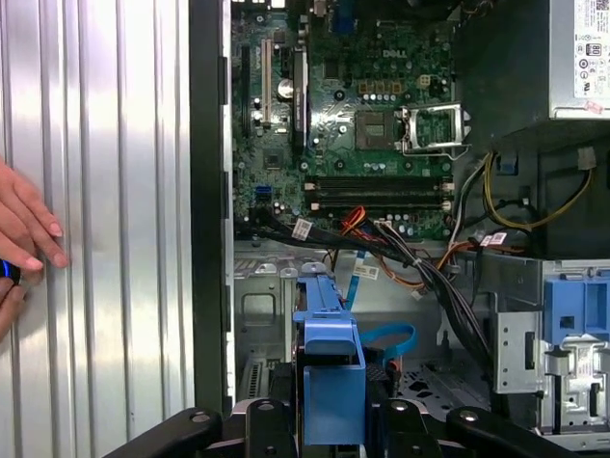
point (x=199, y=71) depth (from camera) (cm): 24.7
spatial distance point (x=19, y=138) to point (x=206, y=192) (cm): 29.8
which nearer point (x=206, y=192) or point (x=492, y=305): point (x=206, y=192)
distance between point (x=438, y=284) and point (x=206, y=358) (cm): 21.5
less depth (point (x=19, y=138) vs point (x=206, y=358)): point (x=206, y=358)
